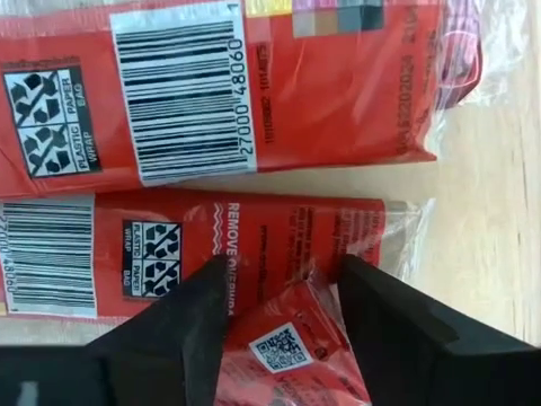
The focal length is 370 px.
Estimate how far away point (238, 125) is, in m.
0.083
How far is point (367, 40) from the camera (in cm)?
7.8
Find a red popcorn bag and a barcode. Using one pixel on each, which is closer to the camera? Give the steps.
Red popcorn bag: at (77, 258), depth ≈ 10.1 cm
Barcode: at (179, 43), depth ≈ 7.7 cm
Comparison: 7.7 < 10.1
Closer to the camera: barcode
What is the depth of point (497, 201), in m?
0.119
